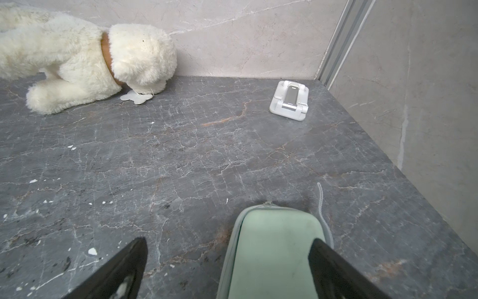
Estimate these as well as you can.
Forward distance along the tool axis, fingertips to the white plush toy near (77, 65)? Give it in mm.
Around 207 millimeters.
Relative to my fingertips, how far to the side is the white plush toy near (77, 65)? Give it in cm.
Left by 23.3 centimeters.
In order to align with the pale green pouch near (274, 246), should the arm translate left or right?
Right.
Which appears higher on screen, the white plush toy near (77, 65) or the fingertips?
The white plush toy near (77, 65).
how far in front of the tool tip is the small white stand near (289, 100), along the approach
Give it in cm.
Around 26.8 centimeters.
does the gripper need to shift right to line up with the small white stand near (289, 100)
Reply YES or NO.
YES.
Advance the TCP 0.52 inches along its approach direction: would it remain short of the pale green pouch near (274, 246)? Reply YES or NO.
YES.
